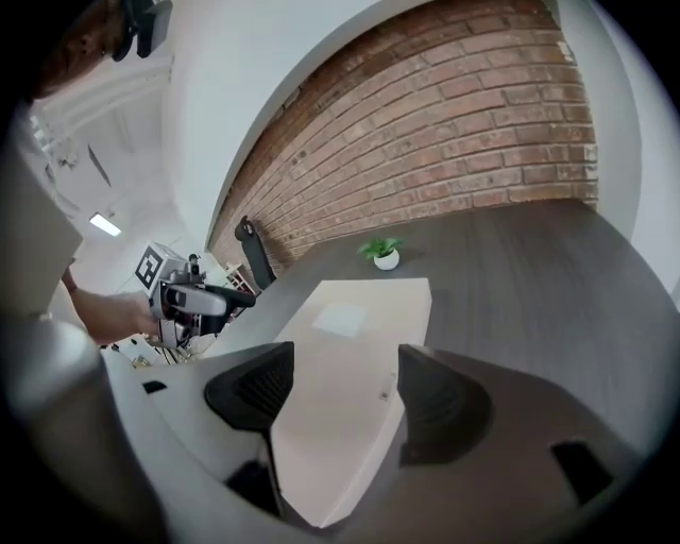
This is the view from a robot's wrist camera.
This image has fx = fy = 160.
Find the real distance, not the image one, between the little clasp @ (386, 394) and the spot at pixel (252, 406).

around 136 mm

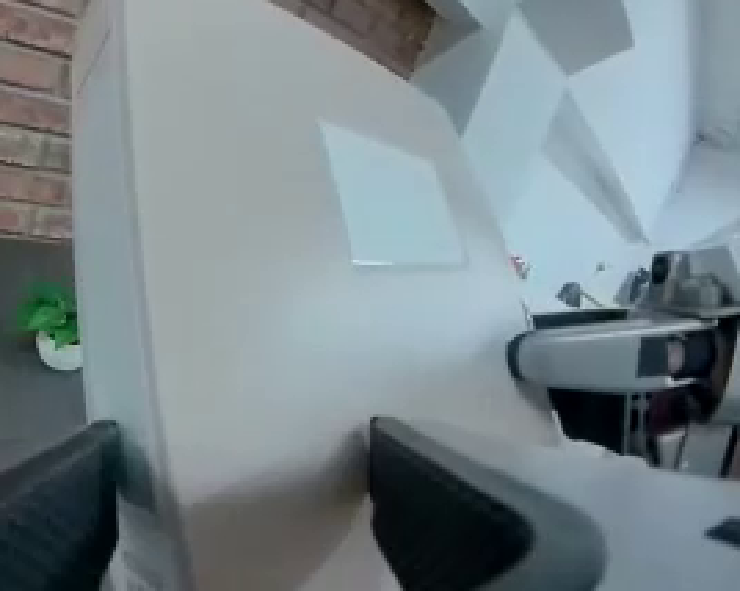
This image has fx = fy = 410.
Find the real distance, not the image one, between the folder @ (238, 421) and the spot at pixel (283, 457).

around 14 mm

